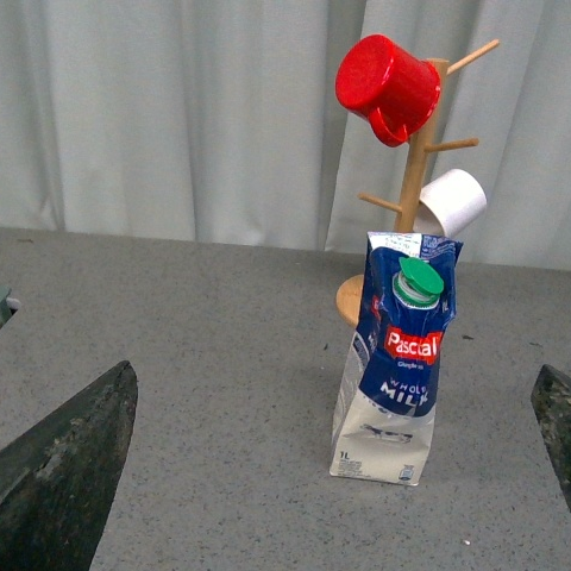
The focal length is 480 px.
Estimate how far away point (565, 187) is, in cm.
64.7
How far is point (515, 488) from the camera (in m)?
0.40
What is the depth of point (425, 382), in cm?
30.5
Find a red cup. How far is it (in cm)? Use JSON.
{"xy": [389, 88], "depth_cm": 39.9}
